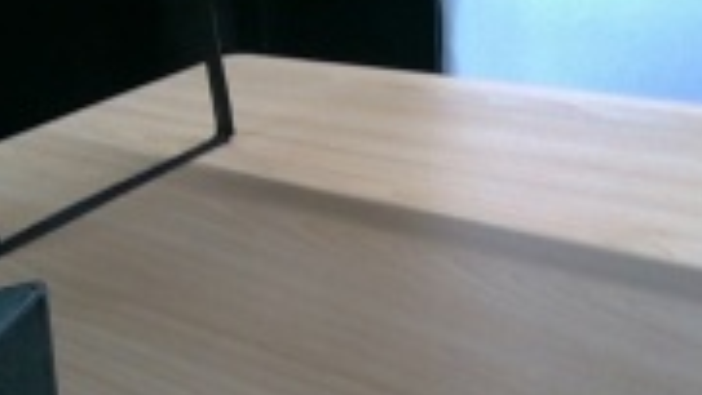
From where this photo was taken, how far away is the point at [463, 389]? Measure in millimetres. Digits only.

312

Estimate how far the point at [308, 296] lies from the point at [510, 44] in the physical scene. Measure in millimetres. Digits only.

1703

The point at [133, 149] to the point at [587, 121], how far? Measure in millimetres. Digits only.

306

Roughly how far is the point at [219, 156] from the point at [463, 389] in the actual scene? Measure in millimetres. Digits only.

299

Which one's further back, the point at [219, 156] or the point at [510, 44]?

point at [510, 44]

What margin of depth does the point at [133, 149] have over the point at [308, 296]? Measure in millimetres. Digits only.

204

What's the camera's distance to the point at [587, 121]? Measure in millimetres. Digits only.

566

